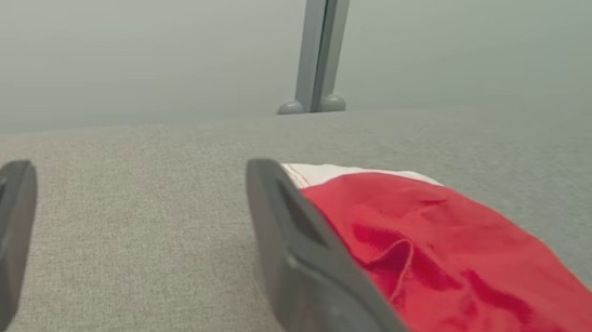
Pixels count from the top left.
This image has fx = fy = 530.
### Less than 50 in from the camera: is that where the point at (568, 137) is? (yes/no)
Yes.

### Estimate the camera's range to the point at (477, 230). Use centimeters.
Depth: 31.7 cm.

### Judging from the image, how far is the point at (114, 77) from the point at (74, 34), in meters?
Estimated: 0.088 m.

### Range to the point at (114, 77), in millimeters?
748 mm, roughly.

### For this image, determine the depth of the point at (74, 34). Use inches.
Estimated at 27.3 in.

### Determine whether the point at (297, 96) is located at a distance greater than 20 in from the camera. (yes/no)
Yes.

